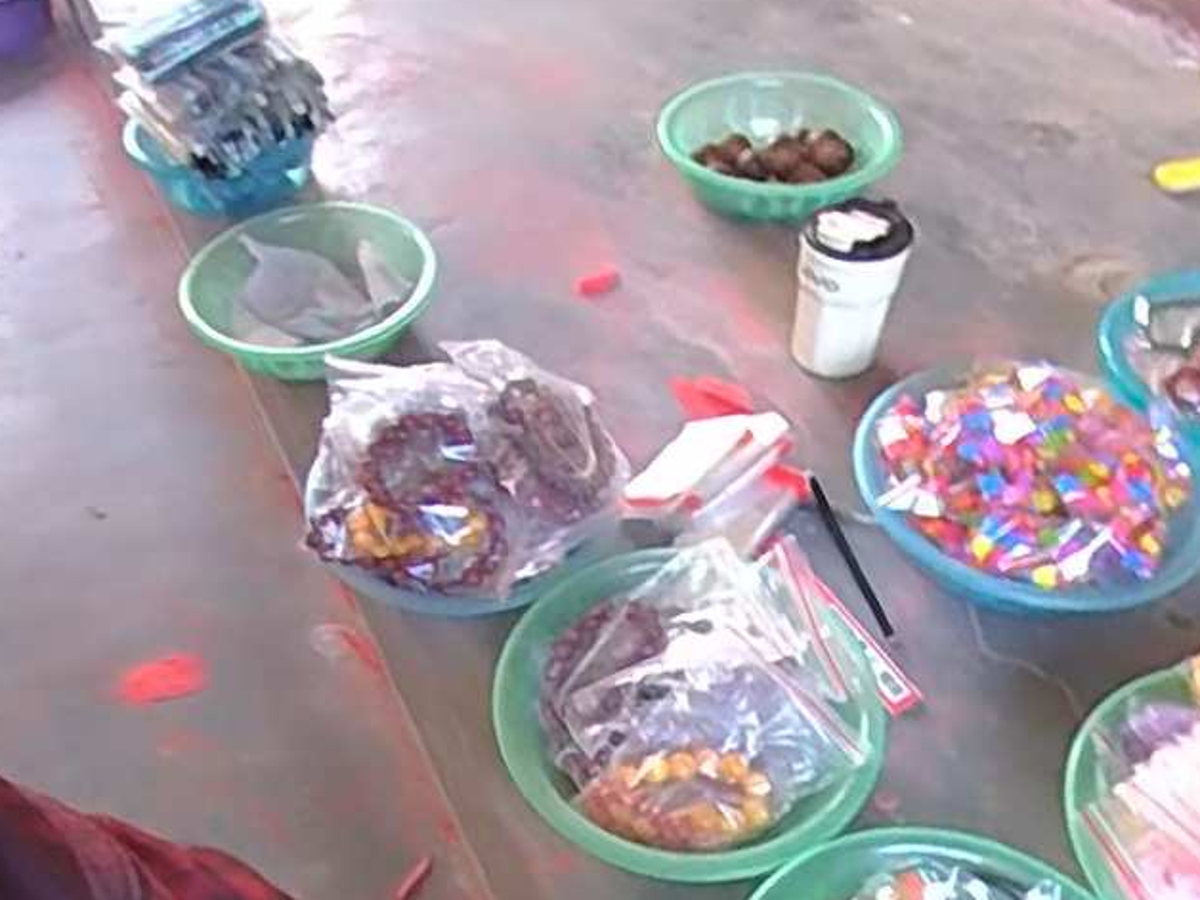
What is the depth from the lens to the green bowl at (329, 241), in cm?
107.5
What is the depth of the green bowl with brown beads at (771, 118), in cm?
114.7
